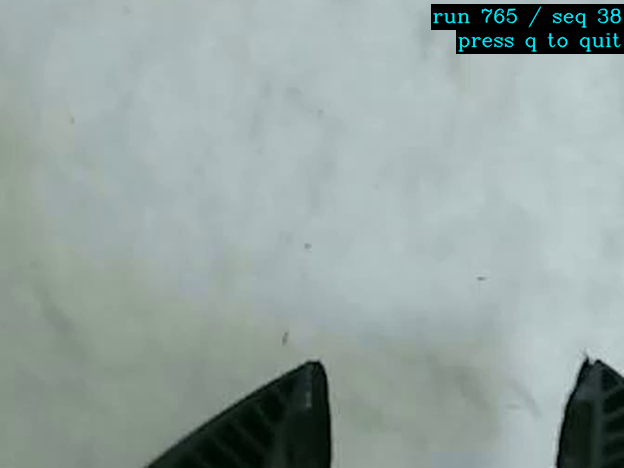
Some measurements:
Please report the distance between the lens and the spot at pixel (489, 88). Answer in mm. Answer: About 169 mm
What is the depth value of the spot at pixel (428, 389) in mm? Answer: About 158 mm
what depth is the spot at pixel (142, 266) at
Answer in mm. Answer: About 162 mm
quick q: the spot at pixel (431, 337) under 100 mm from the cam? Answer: No
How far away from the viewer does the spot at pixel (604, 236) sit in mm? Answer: About 163 mm
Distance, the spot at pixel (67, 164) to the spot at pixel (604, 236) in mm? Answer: About 106 mm
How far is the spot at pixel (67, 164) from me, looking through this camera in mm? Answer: About 166 mm
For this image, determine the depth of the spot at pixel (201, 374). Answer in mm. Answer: About 158 mm
